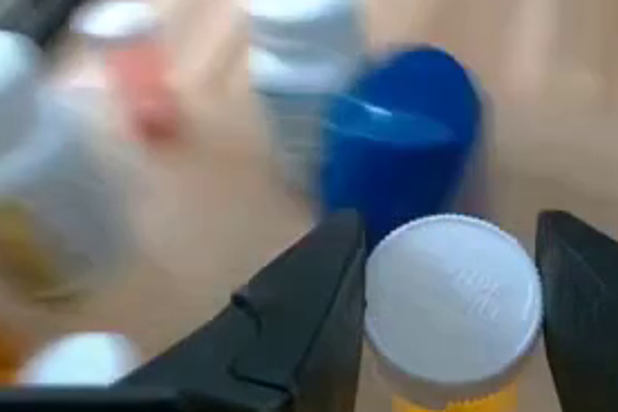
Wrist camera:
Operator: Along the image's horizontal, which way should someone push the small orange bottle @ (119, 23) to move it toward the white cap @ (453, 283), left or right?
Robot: right
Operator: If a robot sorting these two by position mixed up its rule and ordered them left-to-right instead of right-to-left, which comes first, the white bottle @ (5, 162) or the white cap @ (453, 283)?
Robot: the white bottle
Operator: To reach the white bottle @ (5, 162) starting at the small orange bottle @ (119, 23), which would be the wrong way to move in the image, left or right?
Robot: right
